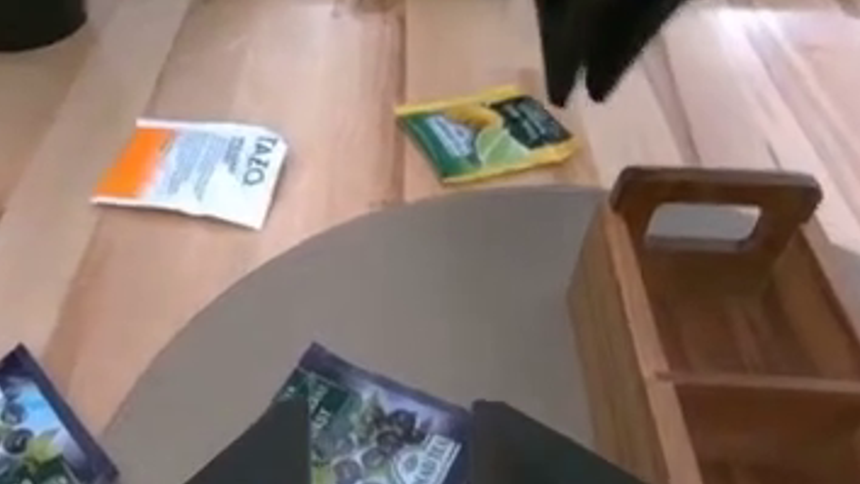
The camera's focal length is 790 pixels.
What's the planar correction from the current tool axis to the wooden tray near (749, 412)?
117mm right, then 60mm down

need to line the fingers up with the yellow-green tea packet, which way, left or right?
right

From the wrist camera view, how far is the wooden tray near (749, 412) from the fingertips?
174mm

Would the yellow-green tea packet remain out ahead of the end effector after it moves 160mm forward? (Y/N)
Y

